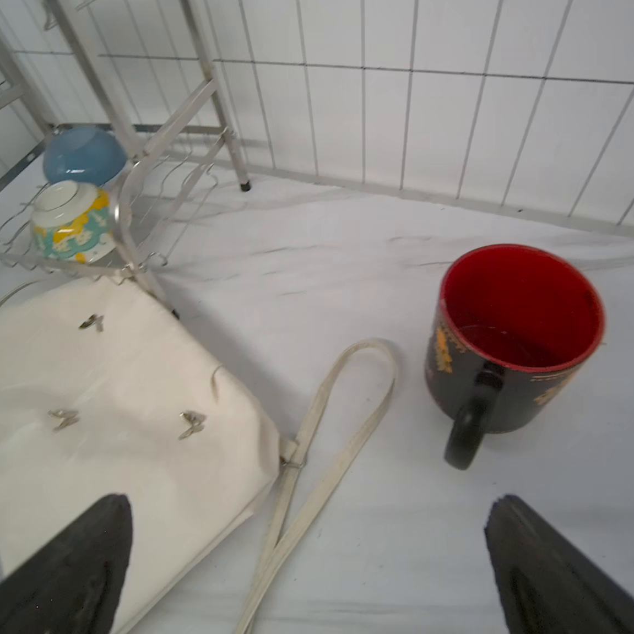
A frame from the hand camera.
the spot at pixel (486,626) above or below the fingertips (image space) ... Below.
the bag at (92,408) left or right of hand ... Left.
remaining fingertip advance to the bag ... 20 centimeters.
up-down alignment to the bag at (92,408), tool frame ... Down by 14 centimeters.
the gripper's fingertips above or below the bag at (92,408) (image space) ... Below.
